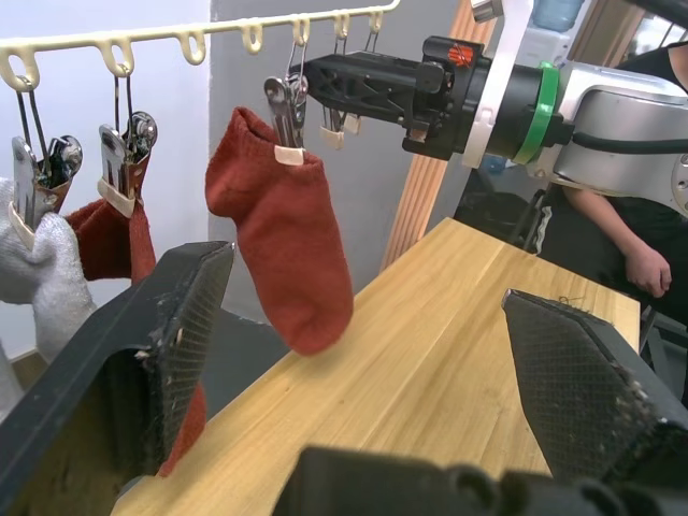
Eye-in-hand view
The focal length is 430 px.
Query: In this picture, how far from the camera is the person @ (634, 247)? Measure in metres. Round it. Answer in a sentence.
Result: The range from the camera to the person @ (634, 247) is 0.96 m.
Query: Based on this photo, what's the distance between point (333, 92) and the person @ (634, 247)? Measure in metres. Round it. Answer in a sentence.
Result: Point (333, 92) and the person @ (634, 247) are 1.01 m apart.
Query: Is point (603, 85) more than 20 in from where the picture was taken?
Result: no
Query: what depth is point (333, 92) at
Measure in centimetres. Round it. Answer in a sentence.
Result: Point (333, 92) appears at a camera distance of 22 cm.
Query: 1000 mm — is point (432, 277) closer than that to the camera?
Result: yes
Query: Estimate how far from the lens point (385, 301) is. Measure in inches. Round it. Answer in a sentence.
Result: The range from the camera to point (385, 301) is 18 in.
